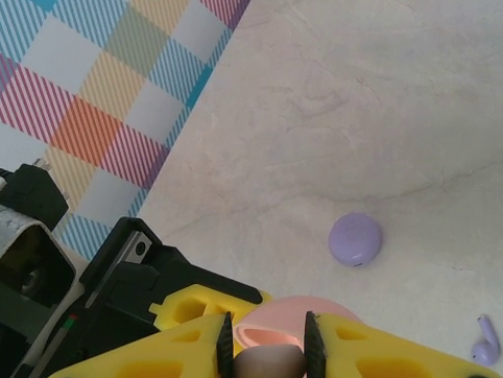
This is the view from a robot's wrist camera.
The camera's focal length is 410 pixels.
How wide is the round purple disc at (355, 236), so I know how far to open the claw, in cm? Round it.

I'd estimate 5 centimeters.

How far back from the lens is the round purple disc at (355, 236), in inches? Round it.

Maybe 14 inches.

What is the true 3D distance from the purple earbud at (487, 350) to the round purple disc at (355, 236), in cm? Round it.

Roughly 13 centimeters.

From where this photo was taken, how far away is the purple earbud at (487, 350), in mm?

It's 274 millimeters away.

